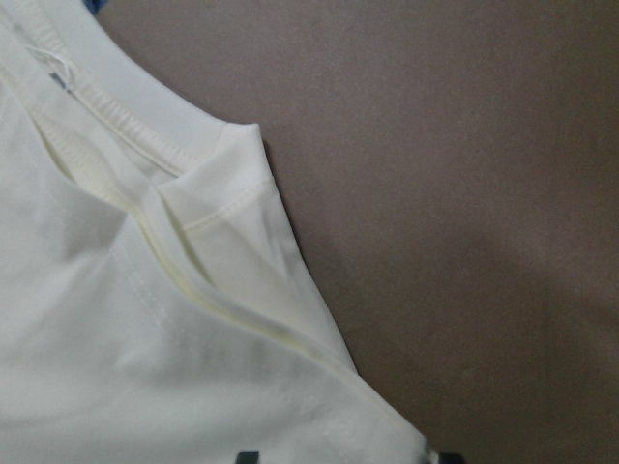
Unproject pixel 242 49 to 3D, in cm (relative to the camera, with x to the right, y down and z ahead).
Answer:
(-2.7, -7.3, 17.9)

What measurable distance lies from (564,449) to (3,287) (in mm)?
218

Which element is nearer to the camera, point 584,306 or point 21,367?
point 584,306

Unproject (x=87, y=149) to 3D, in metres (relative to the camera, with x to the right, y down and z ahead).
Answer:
(-0.093, -0.034, 0.186)

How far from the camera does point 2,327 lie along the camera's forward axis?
0.183 m

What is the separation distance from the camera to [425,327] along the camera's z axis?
15.4 cm

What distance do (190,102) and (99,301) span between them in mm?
87

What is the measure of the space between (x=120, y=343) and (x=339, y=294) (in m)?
0.087

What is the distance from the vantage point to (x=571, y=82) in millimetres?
154

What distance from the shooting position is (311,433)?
0.504 feet

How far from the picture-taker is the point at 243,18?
0.593 feet

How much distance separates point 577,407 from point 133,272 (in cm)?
16.2

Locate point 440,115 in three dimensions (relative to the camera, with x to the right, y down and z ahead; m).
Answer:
(0.047, -0.042, 0.161)

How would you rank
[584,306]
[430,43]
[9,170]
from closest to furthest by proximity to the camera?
[584,306], [430,43], [9,170]

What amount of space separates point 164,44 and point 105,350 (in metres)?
0.126

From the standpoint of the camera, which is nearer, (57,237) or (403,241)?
(403,241)

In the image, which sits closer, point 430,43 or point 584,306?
point 584,306

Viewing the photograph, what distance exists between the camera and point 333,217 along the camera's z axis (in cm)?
16.5

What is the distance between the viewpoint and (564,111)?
0.154 meters

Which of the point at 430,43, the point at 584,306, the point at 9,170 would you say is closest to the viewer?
the point at 584,306

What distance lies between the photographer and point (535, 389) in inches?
5.69

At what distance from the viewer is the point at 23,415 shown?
176mm

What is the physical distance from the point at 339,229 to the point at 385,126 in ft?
0.137
